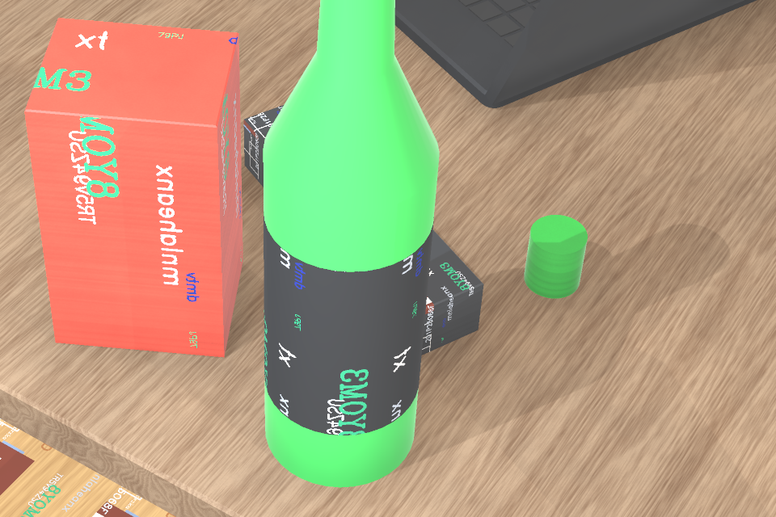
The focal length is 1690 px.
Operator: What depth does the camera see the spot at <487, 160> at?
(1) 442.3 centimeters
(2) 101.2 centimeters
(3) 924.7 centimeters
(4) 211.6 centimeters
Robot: (2) 101.2 centimeters
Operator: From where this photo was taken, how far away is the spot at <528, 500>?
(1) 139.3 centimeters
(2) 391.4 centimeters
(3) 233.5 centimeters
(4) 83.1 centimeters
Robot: (4) 83.1 centimeters
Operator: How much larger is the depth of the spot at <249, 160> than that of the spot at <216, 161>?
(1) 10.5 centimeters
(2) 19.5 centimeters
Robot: (2) 19.5 centimeters
